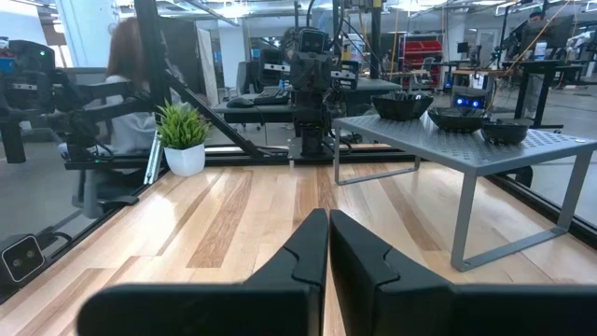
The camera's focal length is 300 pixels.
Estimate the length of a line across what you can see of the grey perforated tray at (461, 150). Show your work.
True span ~ 29.8 cm
Edges: (345, 129), (554, 159)
Span in pixels = sqrt((554 - 345)**2 + (159 - 129)**2) = 211 px
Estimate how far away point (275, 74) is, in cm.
59.2
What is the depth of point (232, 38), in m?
3.622
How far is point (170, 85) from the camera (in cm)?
70.3
